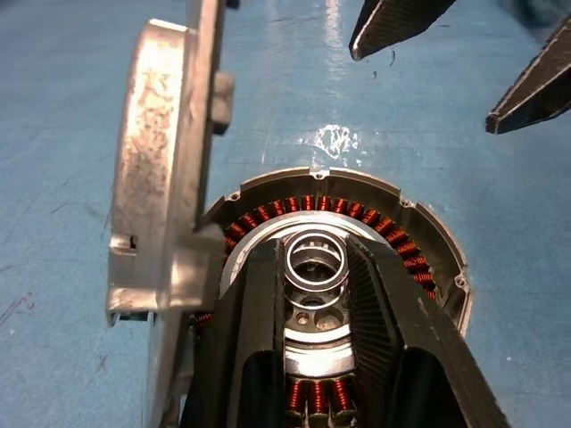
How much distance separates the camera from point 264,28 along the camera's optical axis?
33.9 centimetres

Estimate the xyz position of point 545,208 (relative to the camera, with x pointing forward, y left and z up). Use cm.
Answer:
(16.1, -12.1, 0.4)

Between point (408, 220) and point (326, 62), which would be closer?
point (408, 220)

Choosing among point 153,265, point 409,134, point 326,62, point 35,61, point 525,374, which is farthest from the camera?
point 35,61

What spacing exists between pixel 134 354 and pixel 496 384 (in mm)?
124

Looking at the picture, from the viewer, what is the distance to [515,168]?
0.180 metres

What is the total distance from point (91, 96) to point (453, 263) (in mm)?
281

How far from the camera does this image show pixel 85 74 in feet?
0.983

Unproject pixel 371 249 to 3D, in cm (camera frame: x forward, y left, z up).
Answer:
(8.6, -2.1, -0.8)

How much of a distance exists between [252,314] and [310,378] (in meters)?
0.030

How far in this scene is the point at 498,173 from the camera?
179 millimetres

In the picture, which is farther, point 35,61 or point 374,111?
point 35,61

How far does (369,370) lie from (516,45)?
0.312 metres

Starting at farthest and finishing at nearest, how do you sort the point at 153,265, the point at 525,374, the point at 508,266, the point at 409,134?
the point at 409,134, the point at 508,266, the point at 525,374, the point at 153,265

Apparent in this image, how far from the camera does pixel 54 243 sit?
168mm

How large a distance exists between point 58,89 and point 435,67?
0.979 ft

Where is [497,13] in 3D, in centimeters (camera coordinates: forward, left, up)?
(32.0, -19.7, 18.9)

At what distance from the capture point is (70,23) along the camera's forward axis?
39.4 cm

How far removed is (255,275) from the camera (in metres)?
0.077

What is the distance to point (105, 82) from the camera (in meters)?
0.285

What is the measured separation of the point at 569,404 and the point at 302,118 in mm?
187

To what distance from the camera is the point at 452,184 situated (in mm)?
176

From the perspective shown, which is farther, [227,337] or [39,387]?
[39,387]
